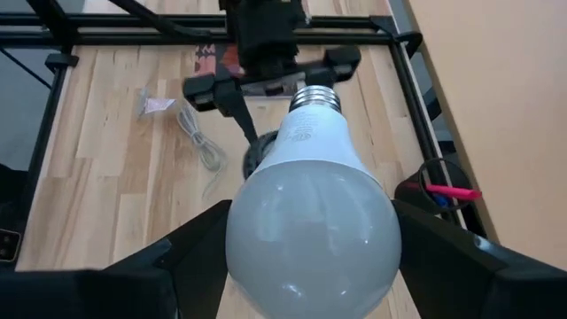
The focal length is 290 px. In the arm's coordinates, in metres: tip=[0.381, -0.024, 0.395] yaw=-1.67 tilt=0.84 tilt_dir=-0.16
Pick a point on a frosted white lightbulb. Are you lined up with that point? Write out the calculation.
Frosted white lightbulb: at (309, 221)
Going straight down, the gripper lands at: (313, 209)
Error right in the image ≈ -0.006 m
Error up in the image ≈ -0.014 m
Image right, in the arm's axes = (cos(yaw), sin(yaw)) = (cos(-1.67), sin(-1.67)) = (-0.099, -0.995)
Image up, in the arm's axes = (-sin(yaw), cos(yaw)) = (0.995, -0.099)
Move = error right × image right + error up × image up = -0.006 × (-0.099, -0.995) + (-0.014) × (0.995, -0.099) = (-0.013, 0.007) m
Target = tip + move = (0.381, -0.024) + (-0.013, 0.007) = (0.368, -0.017) m
Length of the move = √((-0.013)² + 0.007²) = 0.015 m
Lined up (within 0.02 m)? 0.015 < 0.02, so yes
